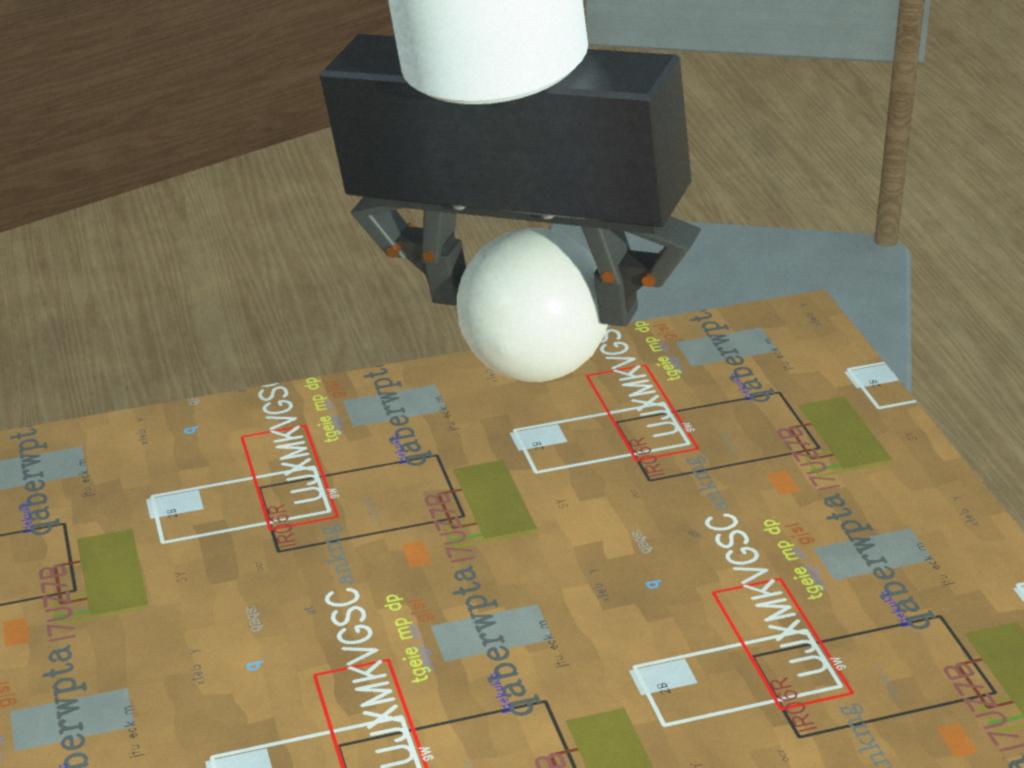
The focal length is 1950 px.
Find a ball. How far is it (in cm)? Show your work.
Location: (531, 305)
Edges: (516, 230), (542, 381)
Size in the image = √((542 − 516)² + (381 − 230)²) = 153 px
Actual size ≈ 5.6 cm
Depth = focal length × actual size / size in the image = 1950 × 5.6 / 153 = 71.4 cm
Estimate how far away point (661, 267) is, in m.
0.677
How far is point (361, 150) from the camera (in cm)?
68.8
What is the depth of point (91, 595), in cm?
108.8
